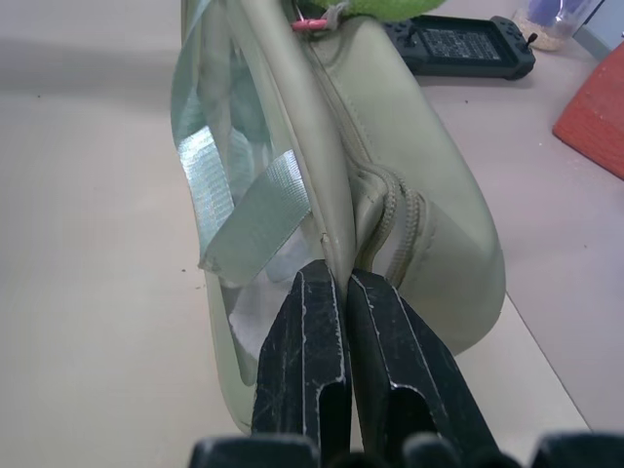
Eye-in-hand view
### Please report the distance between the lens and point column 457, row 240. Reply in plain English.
Looks like 0.10m.

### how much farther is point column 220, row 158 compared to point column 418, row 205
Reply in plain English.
Point column 220, row 158 is farther by 0.10m.

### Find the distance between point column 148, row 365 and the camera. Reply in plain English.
0.21m or so.

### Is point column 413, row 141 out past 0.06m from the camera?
Yep.

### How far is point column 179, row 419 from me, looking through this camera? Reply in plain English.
It's 0.20m away.

